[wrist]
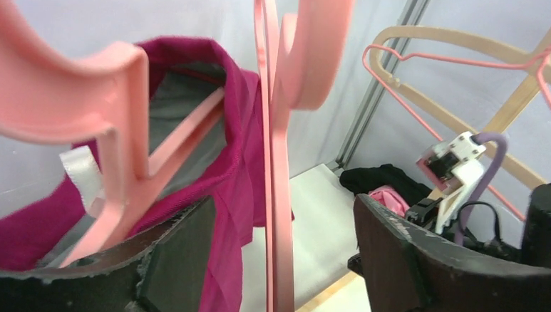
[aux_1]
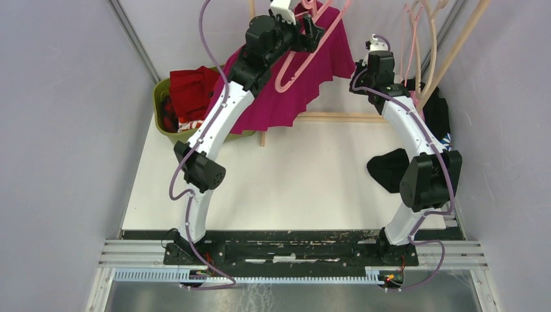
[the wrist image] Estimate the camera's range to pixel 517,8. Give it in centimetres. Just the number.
47.2

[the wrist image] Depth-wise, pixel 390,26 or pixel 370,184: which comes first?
pixel 390,26

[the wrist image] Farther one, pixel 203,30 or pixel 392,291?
pixel 203,30

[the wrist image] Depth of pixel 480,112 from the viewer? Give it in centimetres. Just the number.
55.6

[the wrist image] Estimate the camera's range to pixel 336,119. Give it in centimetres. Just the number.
70.2

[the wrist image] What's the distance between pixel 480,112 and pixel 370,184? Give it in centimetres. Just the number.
26.4

